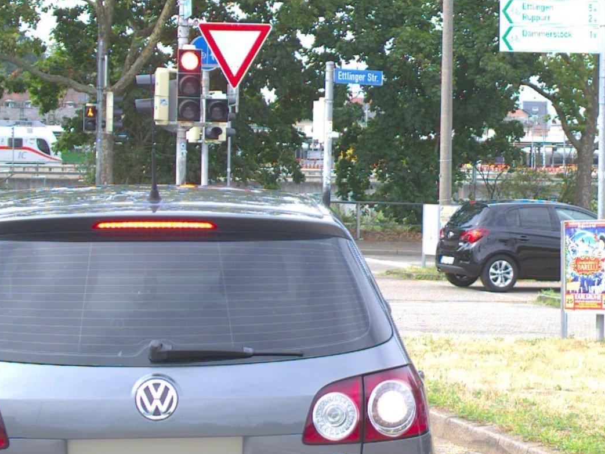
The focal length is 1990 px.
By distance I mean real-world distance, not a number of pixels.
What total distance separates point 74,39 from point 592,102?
1257cm

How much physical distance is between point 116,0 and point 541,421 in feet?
111

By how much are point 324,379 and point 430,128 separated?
4150 centimetres

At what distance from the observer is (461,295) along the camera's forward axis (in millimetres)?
30887

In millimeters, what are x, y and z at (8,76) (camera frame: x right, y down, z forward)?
(-6992, -3550, 47757)

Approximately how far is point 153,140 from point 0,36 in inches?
205

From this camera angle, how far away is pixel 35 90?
47.6 metres

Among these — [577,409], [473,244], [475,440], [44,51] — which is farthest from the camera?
[44,51]

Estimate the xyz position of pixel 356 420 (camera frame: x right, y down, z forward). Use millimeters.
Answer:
(149, 529, 5474)

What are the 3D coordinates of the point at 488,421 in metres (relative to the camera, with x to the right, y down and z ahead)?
(1.15, 1.19, 12.27)

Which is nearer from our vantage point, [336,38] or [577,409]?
[577,409]

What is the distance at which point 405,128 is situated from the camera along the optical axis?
4726 centimetres

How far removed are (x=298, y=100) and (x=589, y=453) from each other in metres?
38.8

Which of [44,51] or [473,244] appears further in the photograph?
[44,51]

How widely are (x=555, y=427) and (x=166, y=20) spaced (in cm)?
3367

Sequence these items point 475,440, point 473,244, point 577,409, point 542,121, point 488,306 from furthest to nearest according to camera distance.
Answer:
point 542,121
point 473,244
point 488,306
point 577,409
point 475,440

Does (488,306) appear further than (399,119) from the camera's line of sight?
No

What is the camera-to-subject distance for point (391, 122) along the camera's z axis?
157 ft

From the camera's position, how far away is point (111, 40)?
45302 millimetres

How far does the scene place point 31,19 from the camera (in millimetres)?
43704

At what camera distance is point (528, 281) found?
3524cm

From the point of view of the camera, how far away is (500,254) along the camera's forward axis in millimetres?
31558

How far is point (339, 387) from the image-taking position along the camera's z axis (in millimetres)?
5498
